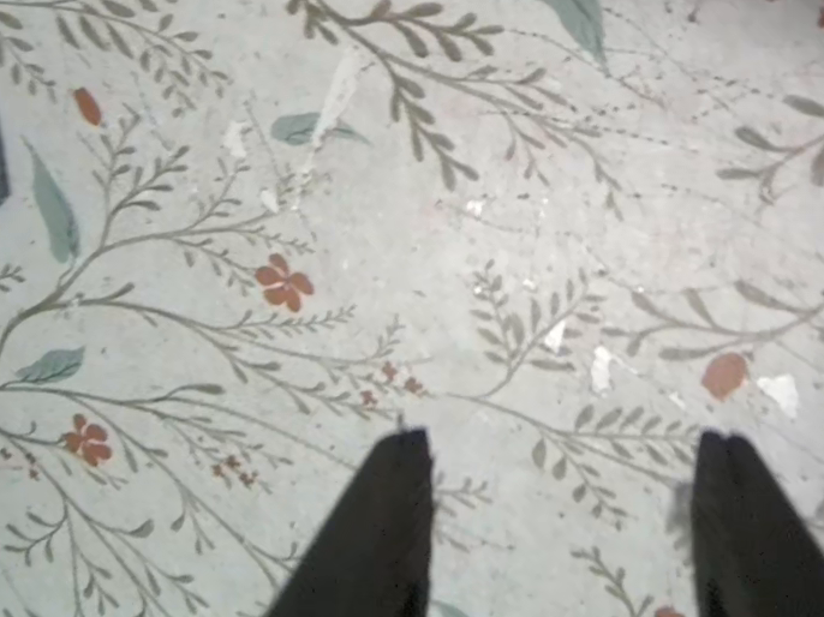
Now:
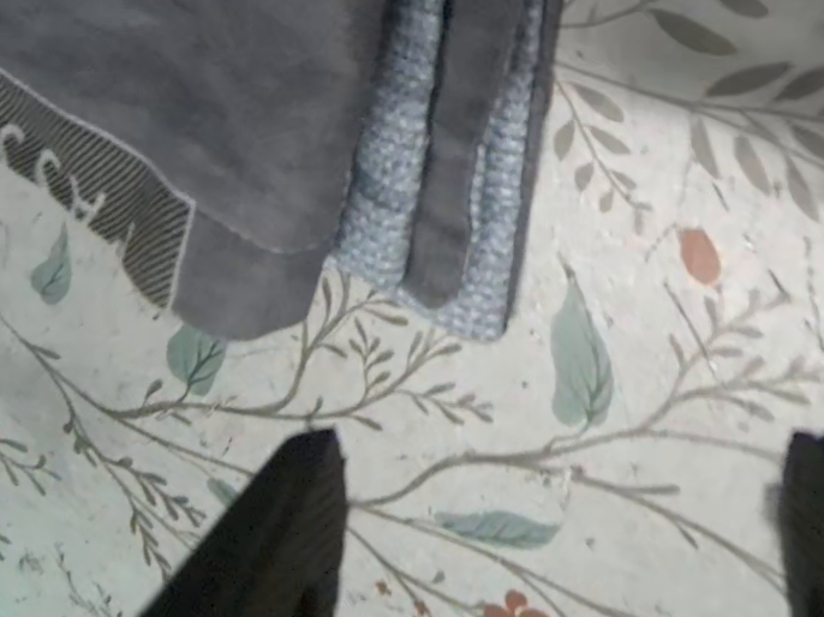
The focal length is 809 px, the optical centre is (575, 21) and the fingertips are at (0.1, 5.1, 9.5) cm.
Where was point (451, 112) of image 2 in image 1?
out of view
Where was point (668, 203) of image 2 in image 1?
[62, 76]
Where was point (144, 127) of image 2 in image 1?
out of view
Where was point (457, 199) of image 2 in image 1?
out of view
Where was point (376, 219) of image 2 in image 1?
out of view
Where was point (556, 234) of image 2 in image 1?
[15, 121]
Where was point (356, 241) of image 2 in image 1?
out of view
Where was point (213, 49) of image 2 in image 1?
out of view
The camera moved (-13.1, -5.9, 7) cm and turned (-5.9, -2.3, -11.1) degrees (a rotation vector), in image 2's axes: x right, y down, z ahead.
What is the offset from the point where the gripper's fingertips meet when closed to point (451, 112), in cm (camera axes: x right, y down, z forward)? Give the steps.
Match in image 1: out of view, so can't triangulate
Estimated depth ≈ 13.2 cm
Right of the camera = (x − centre x) × depth ÷ focal length = (451 − 575) × 13.2 ÷ 809 = -2.0 cm
Down from the camera = (y − centre y) × depth ÷ focal length = (112 − 21) × 13.2 ÷ 809 = 1.5 cm
Offset = (right, down, depth) − fingertips = (-2.0, 1.5, 13.2) − (0.1, 5.1, 9.5) = (-2.1, -3.6, 3.7) cm
Would the fingertips close on that exact spot? no
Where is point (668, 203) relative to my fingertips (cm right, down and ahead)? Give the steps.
Match in image 1: (62, 76)
Lens distortion: small
Without the rotation = (62, 76) rotated by (5.9, 2.3, 11.1) degrees = (111, -102)
Shift in x = 111 − 668 = -557 px
Pixels from centre = 111 − 575 = -464 px
Depth = (focal length × move right − pixels from centre × move ahead) ÷ shift = (809 × (-13.1) − (-464) × 7) ÷ (-557) = (-10597.9 − (-3248)) ÷ (-557) = -7349.9 ÷ (-557) = 13.2 cm
Right of the camera ≈ 1.5 cm
Down from the camera ≈ 2.8 cm
Offset = (right, down, depth) − fingertips = (1.5, 2.8, 13.2) − (0.1, 5.1, 9.5) = (1.4, -2.3, 3.7) cm
Would the fingertips close on that exact spot? no
